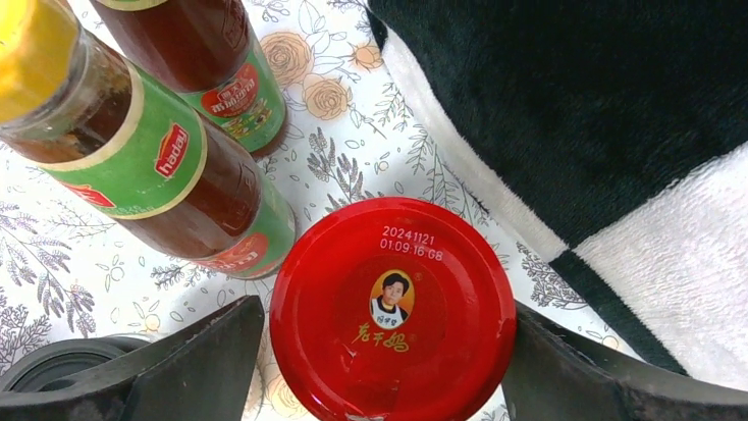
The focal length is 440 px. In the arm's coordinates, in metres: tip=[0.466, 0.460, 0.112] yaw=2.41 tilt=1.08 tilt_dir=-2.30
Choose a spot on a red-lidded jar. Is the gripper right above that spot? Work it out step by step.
Red-lidded jar: at (394, 305)
Where the gripper would land: (373, 303)
Error right in the image ≈ 0.005 m
Error up in the image ≈ -0.003 m
Image right, in the arm's axes = (cos(yaw), sin(yaw)) = (cos(2.41), sin(2.41)) = (-0.744, 0.668)
Image up, in the arm's axes = (-sin(yaw), cos(yaw)) = (-0.668, -0.744)
Move = error right * image right + error up * image up = 0.005 * (-0.744, 0.668) + (-0.003) * (-0.668, -0.744) = (-0.002, 0.006) m
Goal = tip + move = (0.466, 0.460) + (-0.002, 0.006) = (0.464, 0.466) m
Distance to move = sqrt((-0.002)^2 + 0.006^2) = 0.006 m
Lined up (within 0.02 m)? 0.006 < 0.02, so yes
